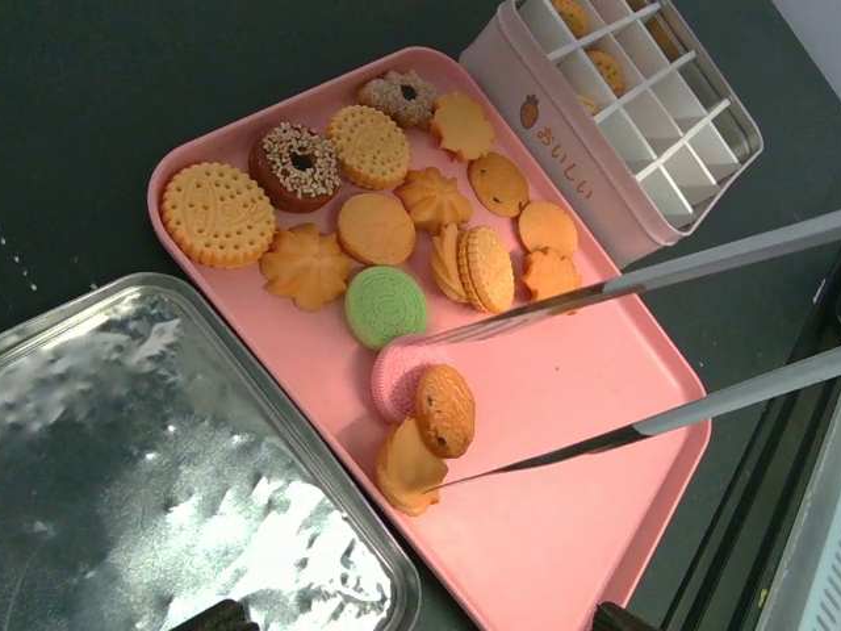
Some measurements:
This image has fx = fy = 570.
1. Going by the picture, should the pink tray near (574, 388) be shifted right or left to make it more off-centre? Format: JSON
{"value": "right"}
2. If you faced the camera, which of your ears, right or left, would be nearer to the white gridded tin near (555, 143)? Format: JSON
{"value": "left"}
